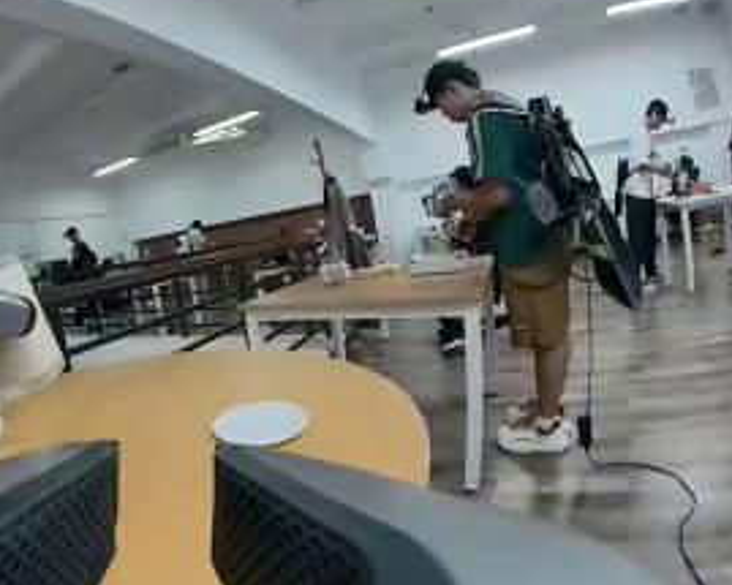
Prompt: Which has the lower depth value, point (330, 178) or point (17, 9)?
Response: point (17, 9)

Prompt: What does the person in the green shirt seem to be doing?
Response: Working with equipment at a table

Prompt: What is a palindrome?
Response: A palindrome is a word or phrase that reads the same forwards and backwards, such as "level".

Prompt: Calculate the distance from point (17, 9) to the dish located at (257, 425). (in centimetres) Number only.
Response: 176

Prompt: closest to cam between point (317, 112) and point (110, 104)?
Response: point (317, 112)

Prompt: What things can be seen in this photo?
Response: There are several people, tables, a flat white disc, dark railings, a black cable, ceiling lights and the gripper's dark jaws.

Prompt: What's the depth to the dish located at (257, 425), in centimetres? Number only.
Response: 65

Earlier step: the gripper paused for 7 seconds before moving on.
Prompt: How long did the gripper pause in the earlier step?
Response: 7 seconds

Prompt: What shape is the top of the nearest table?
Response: Rounded

